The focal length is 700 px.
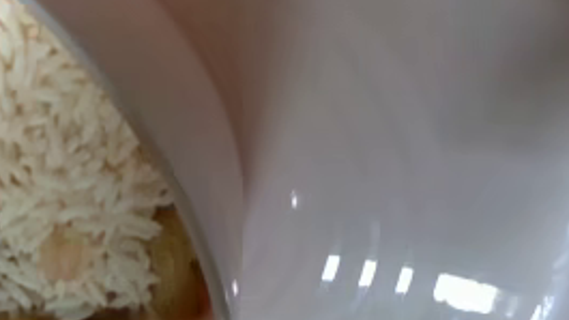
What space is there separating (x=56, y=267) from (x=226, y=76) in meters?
0.045

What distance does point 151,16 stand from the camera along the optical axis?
0.113 metres

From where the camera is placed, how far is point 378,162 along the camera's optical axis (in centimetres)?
12.4

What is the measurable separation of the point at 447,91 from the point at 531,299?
0.137 ft

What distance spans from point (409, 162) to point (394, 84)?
1.5cm

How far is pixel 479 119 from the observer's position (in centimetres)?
11.6

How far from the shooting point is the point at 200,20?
120 mm

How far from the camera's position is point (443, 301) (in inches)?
5.24

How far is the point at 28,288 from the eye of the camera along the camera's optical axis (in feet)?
0.415

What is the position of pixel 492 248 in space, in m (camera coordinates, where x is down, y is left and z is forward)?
(0.016, -0.038, 0.124)

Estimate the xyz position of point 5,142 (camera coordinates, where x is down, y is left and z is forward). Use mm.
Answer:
(-3, 47, 119)

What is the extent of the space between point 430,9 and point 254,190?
4.7cm

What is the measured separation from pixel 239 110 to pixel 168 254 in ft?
0.093

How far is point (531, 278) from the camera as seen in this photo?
123 mm

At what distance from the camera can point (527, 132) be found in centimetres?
11.4

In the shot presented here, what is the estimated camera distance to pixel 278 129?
0.413ft

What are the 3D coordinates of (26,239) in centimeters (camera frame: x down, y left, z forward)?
(1.4, 4.5, 12.3)
